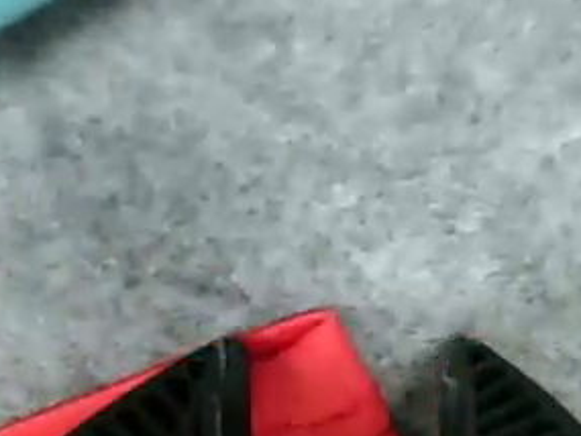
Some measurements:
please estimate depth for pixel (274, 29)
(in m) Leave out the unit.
0.107

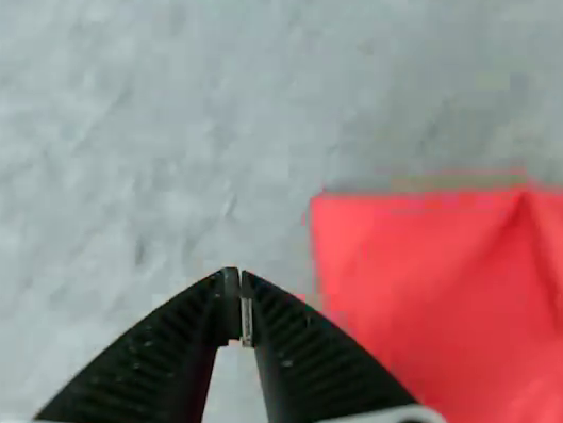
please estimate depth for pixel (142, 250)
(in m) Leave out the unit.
0.229

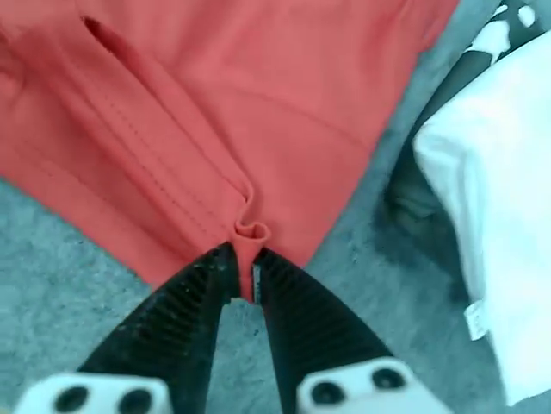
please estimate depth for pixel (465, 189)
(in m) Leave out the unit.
0.167

